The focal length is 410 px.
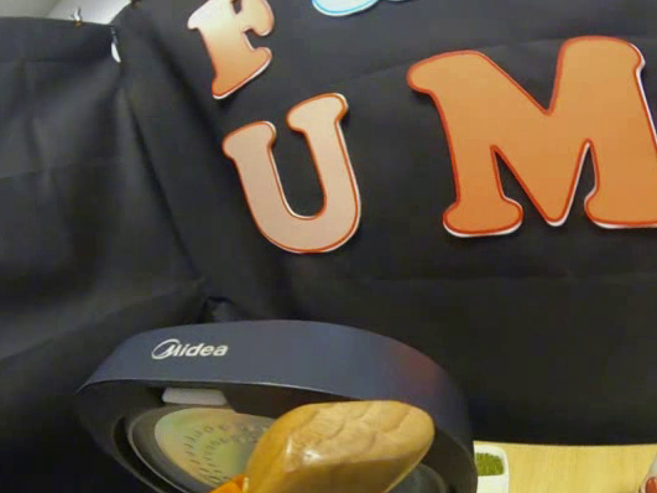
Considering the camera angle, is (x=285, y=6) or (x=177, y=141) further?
(x=177, y=141)

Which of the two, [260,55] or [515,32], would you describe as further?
[260,55]

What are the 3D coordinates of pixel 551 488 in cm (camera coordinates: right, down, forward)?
(33.3, 36.2, 39.4)

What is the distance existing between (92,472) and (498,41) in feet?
4.074

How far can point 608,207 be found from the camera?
1.494ft

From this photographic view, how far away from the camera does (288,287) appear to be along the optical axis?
77.8cm

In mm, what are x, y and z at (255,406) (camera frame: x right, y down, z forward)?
(-24, 61, 121)

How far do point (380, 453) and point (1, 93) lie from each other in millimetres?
1050

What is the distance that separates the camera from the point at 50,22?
738 mm

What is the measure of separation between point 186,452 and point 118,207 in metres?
0.863

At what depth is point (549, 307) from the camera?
532mm

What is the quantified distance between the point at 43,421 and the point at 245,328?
32.83 inches

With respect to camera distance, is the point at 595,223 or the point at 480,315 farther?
the point at 480,315

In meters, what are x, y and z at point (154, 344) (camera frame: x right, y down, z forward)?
(-0.070, 0.044, 0.144)

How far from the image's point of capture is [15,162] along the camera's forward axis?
0.662 m

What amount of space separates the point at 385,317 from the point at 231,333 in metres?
0.572

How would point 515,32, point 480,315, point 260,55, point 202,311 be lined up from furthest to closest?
point 202,311, point 260,55, point 480,315, point 515,32

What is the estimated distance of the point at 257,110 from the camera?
28.03 inches

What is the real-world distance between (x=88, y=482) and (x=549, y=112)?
1.210 metres

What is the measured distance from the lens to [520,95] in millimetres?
483

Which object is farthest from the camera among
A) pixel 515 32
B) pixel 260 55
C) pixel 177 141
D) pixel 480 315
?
pixel 177 141

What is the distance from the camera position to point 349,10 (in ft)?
1.852

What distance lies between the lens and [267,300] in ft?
2.706
